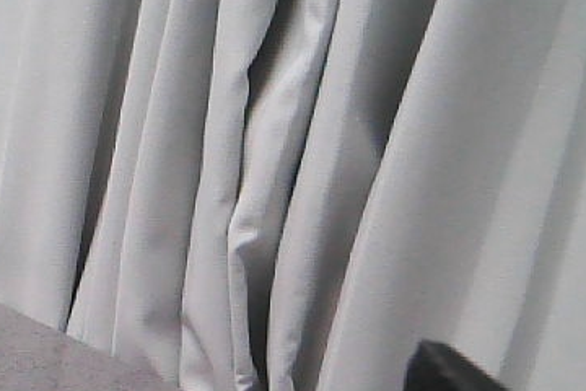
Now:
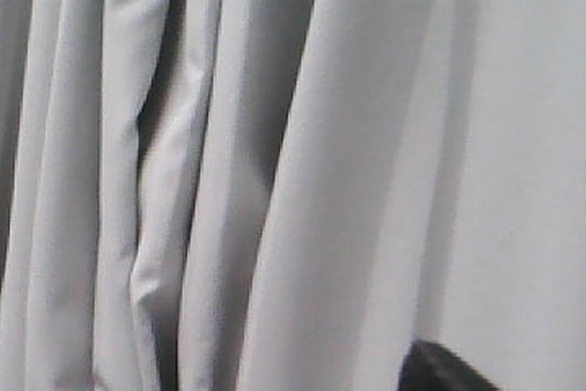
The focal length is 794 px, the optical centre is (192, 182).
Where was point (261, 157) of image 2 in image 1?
[376, 115]
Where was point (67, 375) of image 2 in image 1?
[156, 313]
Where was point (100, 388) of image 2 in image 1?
[187, 329]
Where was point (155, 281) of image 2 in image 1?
[254, 230]
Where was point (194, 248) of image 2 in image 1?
[296, 202]
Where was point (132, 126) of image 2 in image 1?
[244, 74]
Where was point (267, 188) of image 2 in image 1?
[380, 148]
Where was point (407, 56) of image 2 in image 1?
[543, 23]
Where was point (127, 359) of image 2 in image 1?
[217, 304]
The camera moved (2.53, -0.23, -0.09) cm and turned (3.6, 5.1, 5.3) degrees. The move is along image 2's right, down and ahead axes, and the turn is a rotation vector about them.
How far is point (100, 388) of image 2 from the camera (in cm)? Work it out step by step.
In image 1: (187, 329)
Lens distortion: small
Corrected for the turn = (187, 329) rotated by (-3.6, -5.1, -5.3) degrees = (132, 385)
Parallax in x = 132 - 100 = 32 px
Pixels from centre = 132 - 192 = -60 px
Depth = (focal length · move right - pixels from centre · move ahead) / parallax = (794 · 2.53 - (-60) · (-0.09)) / 32 = (2008.82 - 5.4) / 32 = 2003.42 / 32 = 62.6 cm
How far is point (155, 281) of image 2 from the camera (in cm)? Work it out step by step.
In image 1: (254, 230)
Lens distortion: small
Corrected for the turn = (254, 230) rotated by (-3.6, -5.1, -5.3) degrees = (190, 277)
Parallax in x = 190 - 155 = 35 px
Pixels from centre = 190 - 192 = -2 px
Depth = (focal length · move right - pixels from centre · move ahead) / parallax = (794 · 2.53 - (-2) · (-0.09)) / 35 = (2008.82 - 0.18) / 35 = 2008.64 / 35 = 57.4 cm
